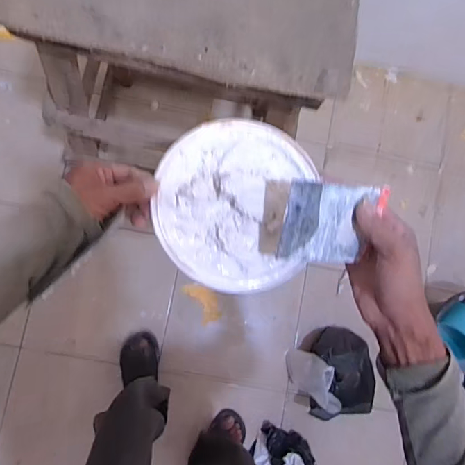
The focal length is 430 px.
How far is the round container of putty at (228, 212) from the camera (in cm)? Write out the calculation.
Edges: (234, 119), (234, 293)
True size ≈ 17.8 cm
Size in the image = 293 - 119 = 174 px
Distance from the camera = focal length * true size / size in the image = 430 * 17.8 / 174 = 44.0 cm
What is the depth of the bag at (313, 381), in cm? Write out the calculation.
Edges: (285, 359), (340, 403)
True size ≈ 19.7 cm
Size in the image = sqrt((340 - 285)^2 + (403 - 359)^2) = 70 px
Distance from the camera = focal length * true size / size in the image = 430 * 19.7 / 70 = 121.0 cm
